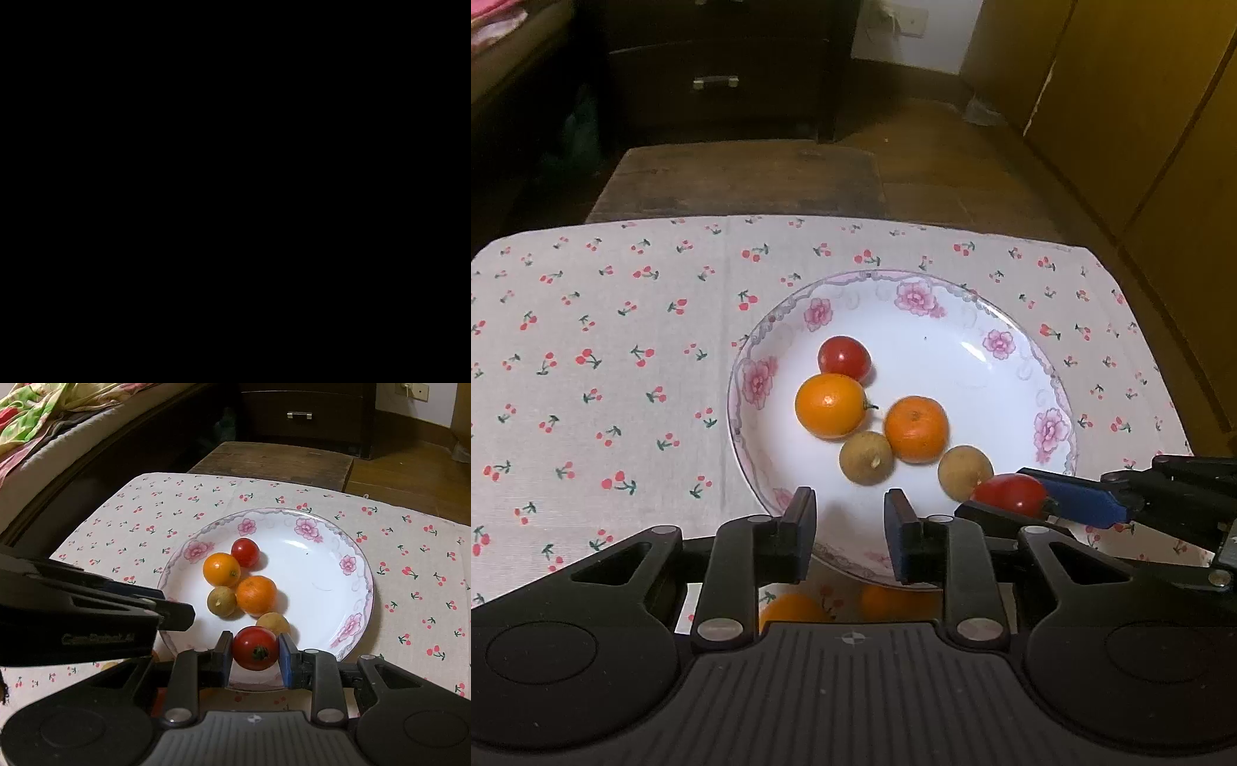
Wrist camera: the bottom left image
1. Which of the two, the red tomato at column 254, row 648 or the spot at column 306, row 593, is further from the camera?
I think the spot at column 306, row 593.
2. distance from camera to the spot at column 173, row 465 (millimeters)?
It's about 701 mm away.
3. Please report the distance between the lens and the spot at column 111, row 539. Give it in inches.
13.6 in from the camera.
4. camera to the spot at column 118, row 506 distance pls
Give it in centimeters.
I'd estimate 40.2 cm.
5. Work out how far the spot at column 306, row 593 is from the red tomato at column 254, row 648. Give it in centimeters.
Just about 11.3 cm.
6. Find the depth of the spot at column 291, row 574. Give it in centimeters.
Looks like 24.3 cm.
